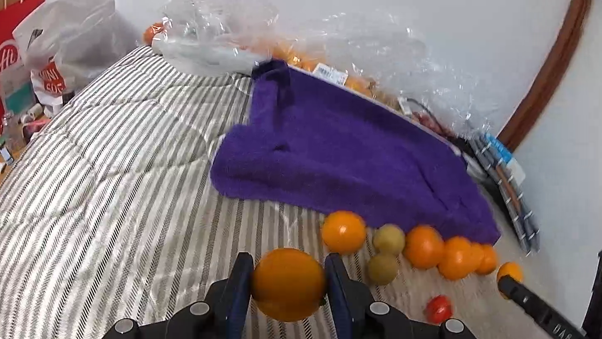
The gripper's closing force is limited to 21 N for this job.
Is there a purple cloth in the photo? Yes, there is.
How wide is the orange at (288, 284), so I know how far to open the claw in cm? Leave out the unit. 3.1
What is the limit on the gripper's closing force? The closing force is limited to 21 N.
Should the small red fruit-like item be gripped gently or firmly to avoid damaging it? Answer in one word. Gently
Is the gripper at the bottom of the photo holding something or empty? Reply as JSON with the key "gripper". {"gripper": "holding something"}
